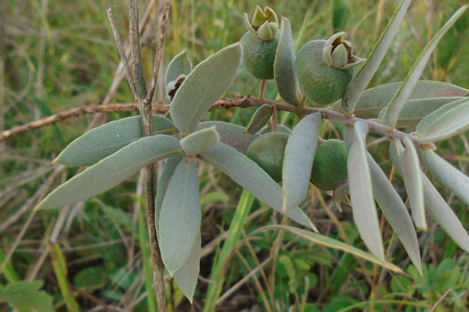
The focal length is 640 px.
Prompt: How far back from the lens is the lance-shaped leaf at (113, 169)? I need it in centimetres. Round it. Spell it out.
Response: Twenty-two centimetres.

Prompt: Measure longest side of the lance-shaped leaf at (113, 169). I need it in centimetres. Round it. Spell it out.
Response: Five centimetres.

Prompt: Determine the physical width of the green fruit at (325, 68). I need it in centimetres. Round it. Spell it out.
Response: Two centimetres.

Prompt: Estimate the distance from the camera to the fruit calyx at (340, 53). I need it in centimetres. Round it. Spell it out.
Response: Twenty-three centimetres.

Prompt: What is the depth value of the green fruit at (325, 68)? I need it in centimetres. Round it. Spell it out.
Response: Twenty-three centimetres.

